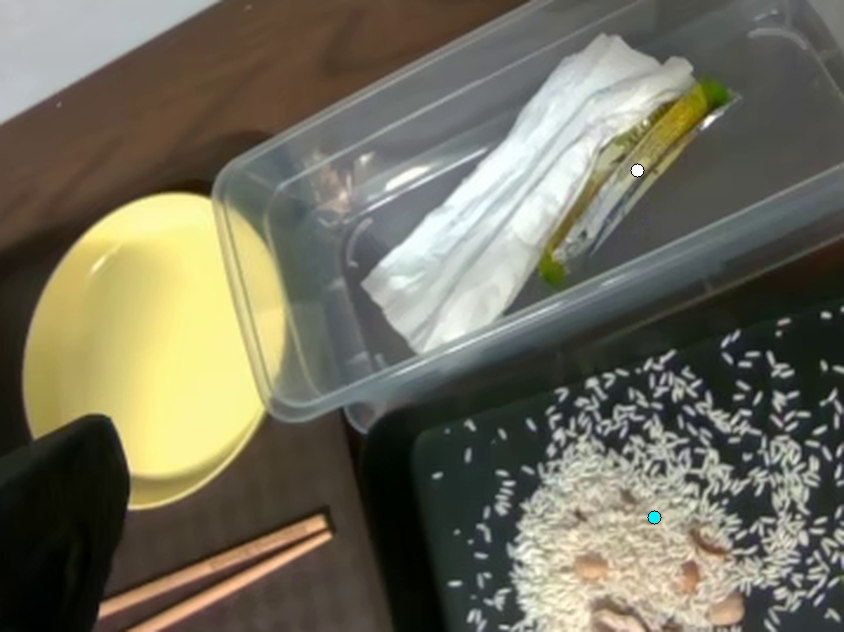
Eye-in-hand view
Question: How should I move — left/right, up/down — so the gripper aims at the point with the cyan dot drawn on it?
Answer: right by 76 mm; down by 215 mm

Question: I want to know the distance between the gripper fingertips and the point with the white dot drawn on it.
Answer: 308 mm

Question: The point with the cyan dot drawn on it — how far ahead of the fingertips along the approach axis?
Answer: 199 mm

